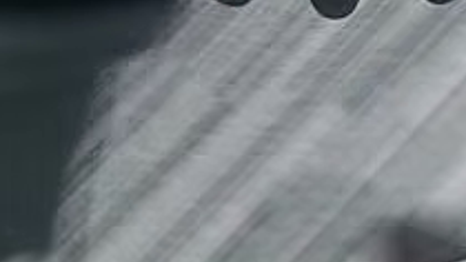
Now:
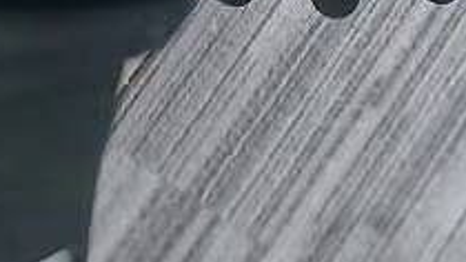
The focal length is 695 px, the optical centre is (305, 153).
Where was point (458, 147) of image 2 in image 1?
[439, 42]
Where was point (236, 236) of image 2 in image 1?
[194, 95]
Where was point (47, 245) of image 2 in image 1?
on the gripper
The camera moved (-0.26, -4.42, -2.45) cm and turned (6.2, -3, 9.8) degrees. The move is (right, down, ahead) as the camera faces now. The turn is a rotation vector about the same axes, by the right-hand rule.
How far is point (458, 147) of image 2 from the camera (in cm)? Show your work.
Same point in image 1: (439, 42)
Lens distortion: small
Without the rotation = (439, 42) rotated by (-6.2, 3, -9.8) degrees = (460, 93)
Disparity in y = 93 - 147 = -54 px
Pixels from centre = 93 - 153 = -60 px
Depth = (focal length × move down - pixels from centre × move ahead) / disparity = (695 × (-4.42) - (-60) × (-2.45)) / (-54) = (-3071.9 - 147) / (-54) = -3218.9 / (-54) = 59.6 cm
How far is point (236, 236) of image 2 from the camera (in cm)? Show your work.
Same point in image 1: (194, 95)
Lens distortion: small
Without the rotation = (194, 95) rotated by (-6.2, 3, -9.8) degrees = (229, 187)
Disparity in y = 187 - 236 = -49 px
Pixels from centre = 187 - 153 = 34 px
Depth = (focal length × move down - pixels from centre × move ahead) / disparity = (695 × (-4.42) - 34 × (-2.45)) / (-49) = (-3071.9 - (-83.3)) / (-49) = -2988.6 / (-49) = 61.0 cm
